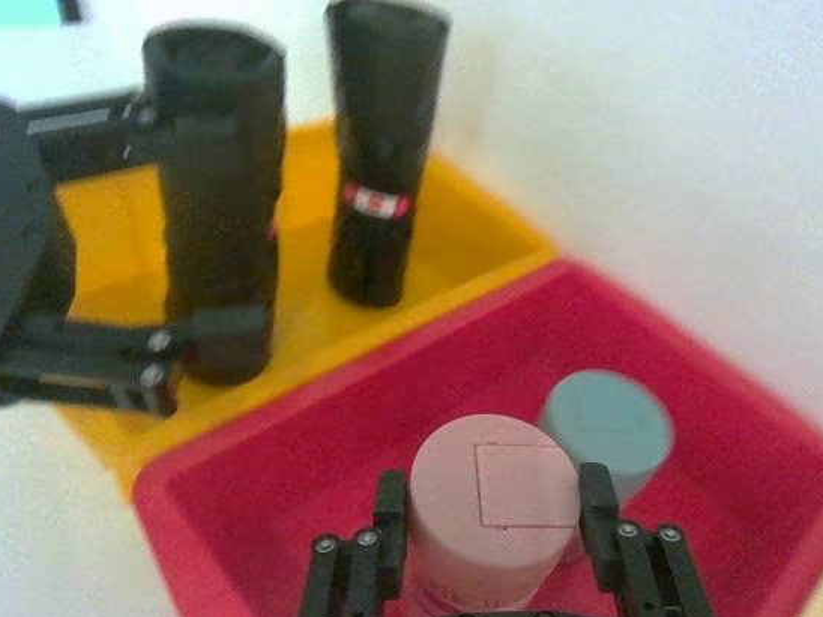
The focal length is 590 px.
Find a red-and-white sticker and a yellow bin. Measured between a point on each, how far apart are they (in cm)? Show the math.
Red-and-white sticker: pixel (383, 206), depth ≈ 30.4 cm
Yellow bin: pixel (473, 246), depth ≈ 35.1 cm
Offset across the image ≈ 4.8 cm
Depth offset = 35.1 − 30.4 = 4.7 cm
Distance = √(offset across the image² + depth offset²) = √(4.8² + 4.7²) = 6.7 cm
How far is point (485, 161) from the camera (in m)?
0.347
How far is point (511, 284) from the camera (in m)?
0.294
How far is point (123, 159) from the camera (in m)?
0.187
